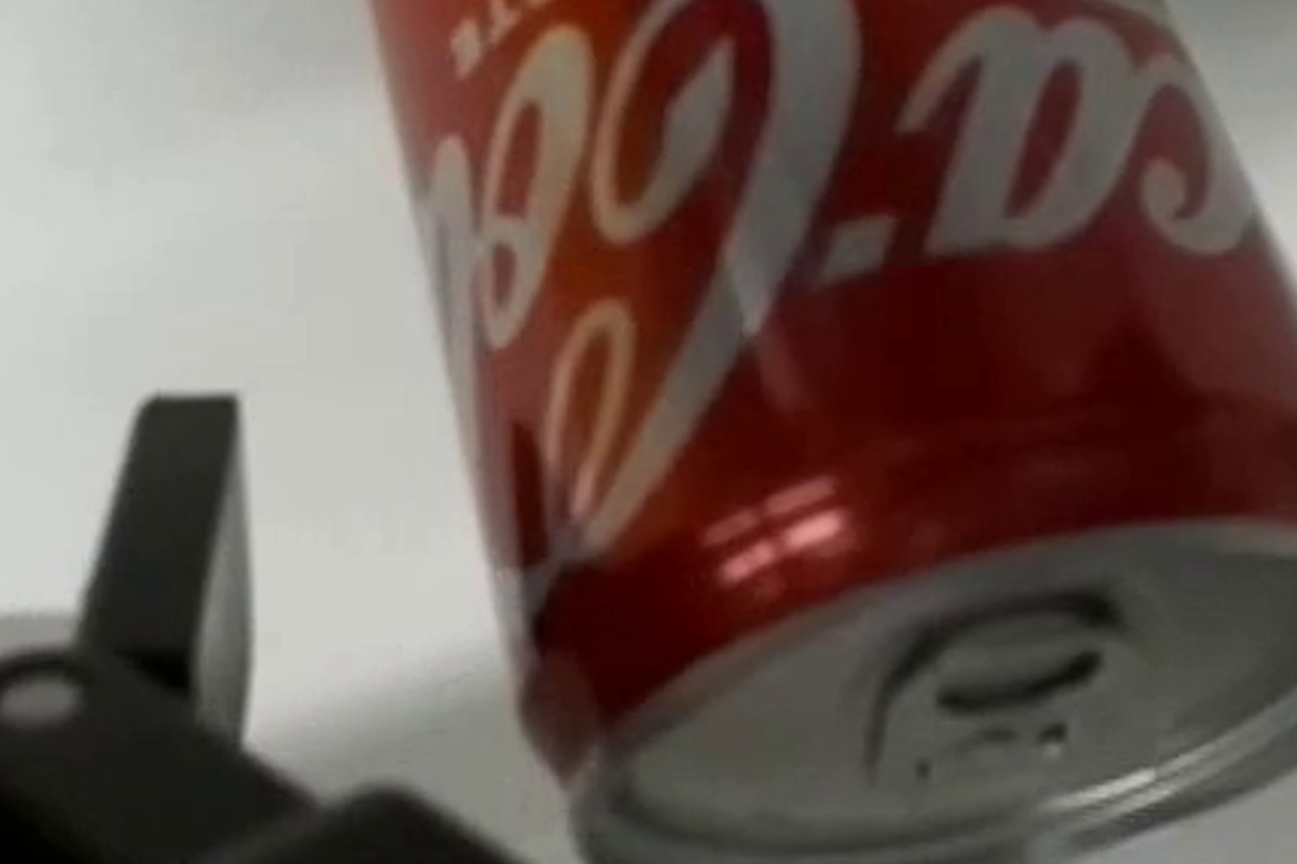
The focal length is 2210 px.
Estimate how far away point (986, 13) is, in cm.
15.0
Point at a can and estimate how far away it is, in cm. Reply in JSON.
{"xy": [798, 31], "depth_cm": 14.9}
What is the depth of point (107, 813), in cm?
10.4
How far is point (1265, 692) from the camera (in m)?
0.15
